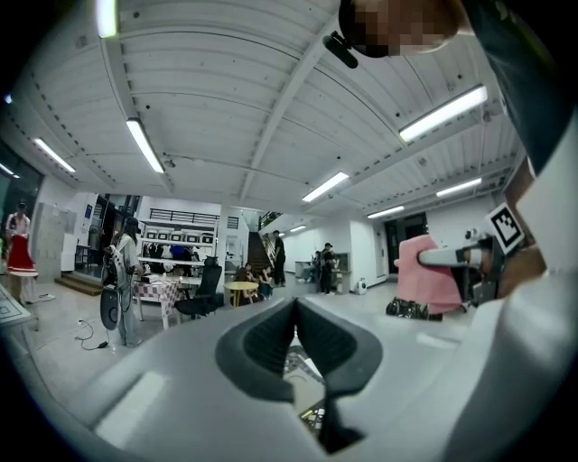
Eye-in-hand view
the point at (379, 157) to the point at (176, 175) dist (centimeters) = 421
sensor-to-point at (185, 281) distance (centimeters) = 217
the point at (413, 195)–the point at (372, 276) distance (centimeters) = 311
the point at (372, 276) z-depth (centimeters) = 449
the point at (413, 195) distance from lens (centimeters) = 328
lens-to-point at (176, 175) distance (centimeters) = 237
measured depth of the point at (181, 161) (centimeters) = 200
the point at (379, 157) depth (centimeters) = 210
